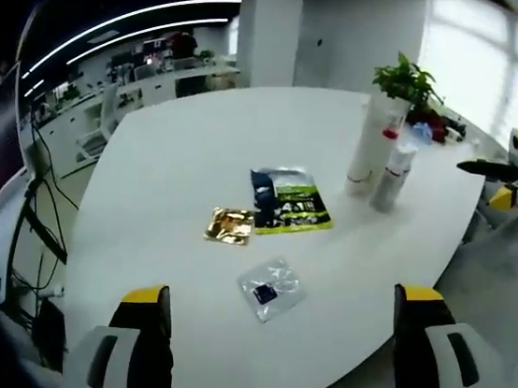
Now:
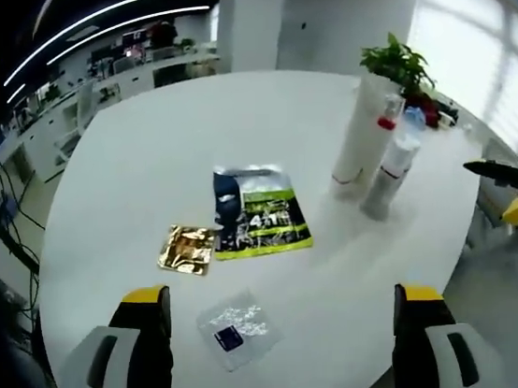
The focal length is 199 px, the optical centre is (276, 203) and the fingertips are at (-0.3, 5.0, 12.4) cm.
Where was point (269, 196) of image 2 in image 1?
[297, 190]
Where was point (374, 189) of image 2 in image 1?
[380, 186]
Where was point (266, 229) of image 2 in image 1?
[295, 213]
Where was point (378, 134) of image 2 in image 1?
[383, 142]
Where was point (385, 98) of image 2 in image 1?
[390, 114]
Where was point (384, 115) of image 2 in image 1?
[388, 127]
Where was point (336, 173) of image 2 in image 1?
[350, 174]
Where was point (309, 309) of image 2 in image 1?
[330, 274]
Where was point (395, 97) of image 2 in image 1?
[398, 113]
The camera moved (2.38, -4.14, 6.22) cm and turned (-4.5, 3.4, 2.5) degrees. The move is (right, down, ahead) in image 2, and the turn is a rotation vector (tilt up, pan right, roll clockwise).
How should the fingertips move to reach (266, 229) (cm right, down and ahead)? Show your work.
Same point in image 1: (295, 213)
Lens distortion: small
Corrected for the turn = (295, 213) rotated by (4.5, -3.4, -2.5) degrees = (283, 197)
Disparity in y = 197 - 229 = -32 px
Pixels from centre = 197 - 203 = -6 px
Depth = (focal length * move down - pixels from centre * move ahead) / disparity = (199 * (-4.14) - (-6) * 6.22) / (-32) = (-823.86 - (-37.32)) / (-32) = -786.54 / (-32) = 24.6 cm
Right of the camera: about -1.1 cm
Down from the camera: about 3.3 cm
Offset = (right, down, depth) - fingertips = (-1.1, 3.3, 24.6) - (-0.3, 5.0, 12.4) = (-0.8, -1.7, 12.2) cm
Would the fingertips close on that exact spot? no
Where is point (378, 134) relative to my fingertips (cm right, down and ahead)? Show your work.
Same point in image 1: (383, 142)
Lens distortion: too large to triangulate
Depth: about 23.2 cm
Right of the camera: about 13.9 cm
Down from the camera: about -9.4 cm
Offset = (right, down, depth) - fingertips = (13.9, -9.4, 23.2) - (-0.3, 5.0, 12.4) = (14.2, -14.4, 10.8) cm
Would the fingertips close on that exact spot? no
